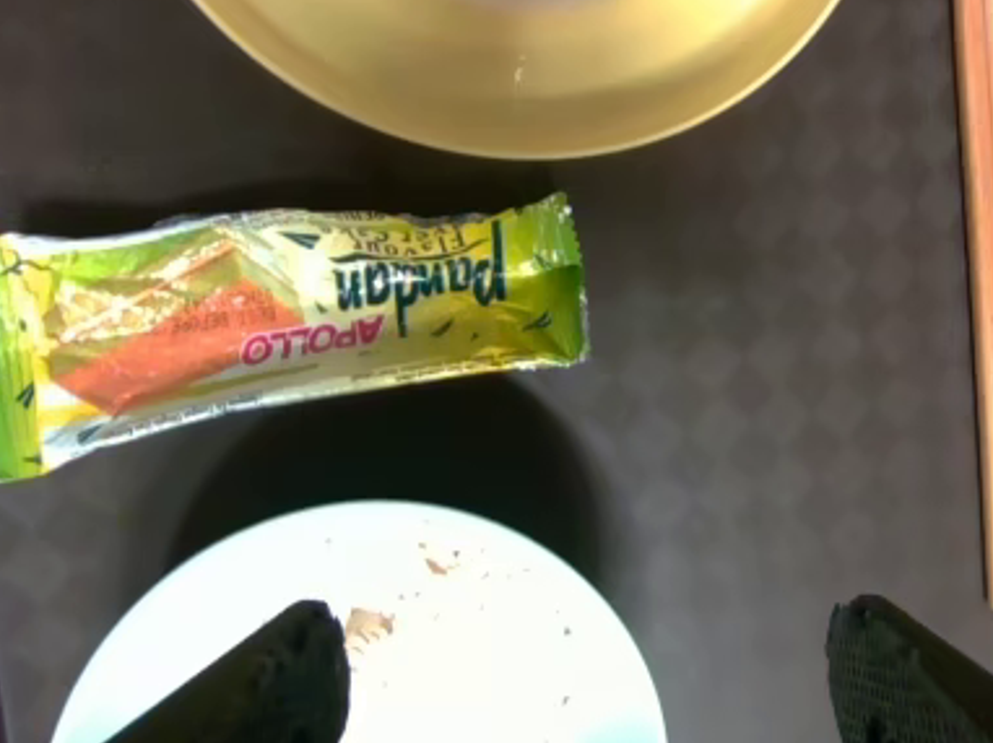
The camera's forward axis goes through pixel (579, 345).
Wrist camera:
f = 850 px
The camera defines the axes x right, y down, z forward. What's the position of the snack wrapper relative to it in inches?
(-3.7, -0.1, 7.5)
